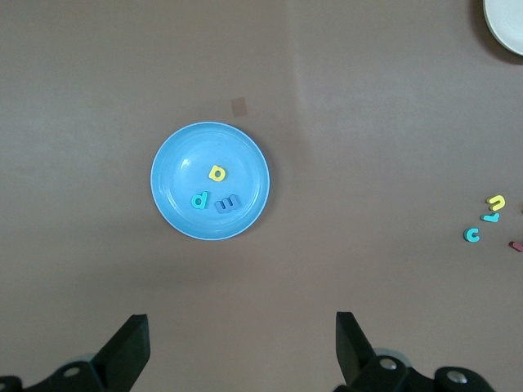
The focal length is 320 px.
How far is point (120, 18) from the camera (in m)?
0.516
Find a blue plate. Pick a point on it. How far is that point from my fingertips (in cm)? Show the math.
Where the fingertips would meet: pixel (244, 319), depth ≈ 16.4 cm
Blue plate: pixel (209, 173), depth ≈ 54.5 cm
Ahead = object depth − fingertip depth = 54.5 − 16.4 = 38.1 cm
Right of the fingertips ≈ -8.3 cm
Down from the fingertips ≈ -10.7 cm
Total distance = √(ahead² + right² + down²) = √(38.1² + (-8.3)² + (-10.7)²) = 40.4 cm
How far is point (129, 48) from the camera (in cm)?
52.2
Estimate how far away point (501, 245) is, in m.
0.560
